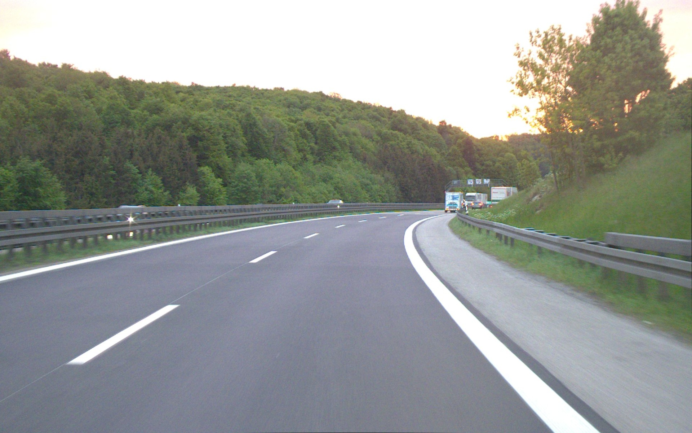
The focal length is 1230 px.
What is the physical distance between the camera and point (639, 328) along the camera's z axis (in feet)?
49.0

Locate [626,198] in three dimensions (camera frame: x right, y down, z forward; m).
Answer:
(10.30, -0.50, 44.94)

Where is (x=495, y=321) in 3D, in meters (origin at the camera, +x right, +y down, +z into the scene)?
(1.95, 1.39, 15.84)

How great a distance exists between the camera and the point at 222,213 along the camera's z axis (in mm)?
57953

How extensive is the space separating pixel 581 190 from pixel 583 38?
23.6 ft

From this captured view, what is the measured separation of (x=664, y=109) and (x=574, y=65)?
557 cm

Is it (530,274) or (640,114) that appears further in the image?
(640,114)

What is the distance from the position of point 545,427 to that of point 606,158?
5133cm

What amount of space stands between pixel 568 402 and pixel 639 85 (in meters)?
50.0

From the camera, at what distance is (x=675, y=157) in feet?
164

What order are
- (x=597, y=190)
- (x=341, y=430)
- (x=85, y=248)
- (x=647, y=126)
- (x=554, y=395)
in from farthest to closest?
(x=647, y=126) > (x=597, y=190) > (x=85, y=248) > (x=554, y=395) > (x=341, y=430)

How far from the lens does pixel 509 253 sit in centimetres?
3329

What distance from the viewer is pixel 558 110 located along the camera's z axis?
54442 mm

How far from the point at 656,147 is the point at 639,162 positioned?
2.50m

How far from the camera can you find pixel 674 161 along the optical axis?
162ft

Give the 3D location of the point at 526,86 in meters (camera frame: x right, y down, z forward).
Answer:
(8.22, -5.63, 55.56)

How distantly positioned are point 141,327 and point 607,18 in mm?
48909

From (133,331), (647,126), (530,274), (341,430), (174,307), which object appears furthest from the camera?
(647,126)

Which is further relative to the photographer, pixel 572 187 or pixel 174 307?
pixel 572 187

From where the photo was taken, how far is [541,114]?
56847 millimetres

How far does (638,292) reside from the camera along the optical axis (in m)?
19.5

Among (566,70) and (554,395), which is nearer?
(554,395)

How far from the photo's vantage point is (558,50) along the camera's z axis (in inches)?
2196
